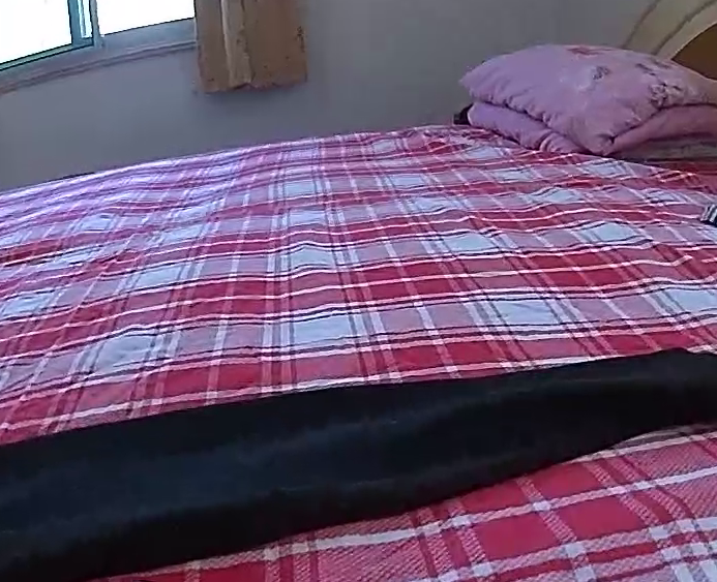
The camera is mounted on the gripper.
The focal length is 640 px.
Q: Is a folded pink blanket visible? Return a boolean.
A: true
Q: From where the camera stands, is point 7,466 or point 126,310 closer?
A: point 7,466
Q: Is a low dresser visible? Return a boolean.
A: false
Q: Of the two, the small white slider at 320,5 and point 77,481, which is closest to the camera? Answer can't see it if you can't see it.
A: can't see it
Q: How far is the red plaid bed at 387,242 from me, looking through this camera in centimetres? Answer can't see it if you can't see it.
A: 68.8cm
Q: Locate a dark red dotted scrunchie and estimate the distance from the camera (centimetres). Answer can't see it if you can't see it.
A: can't see it
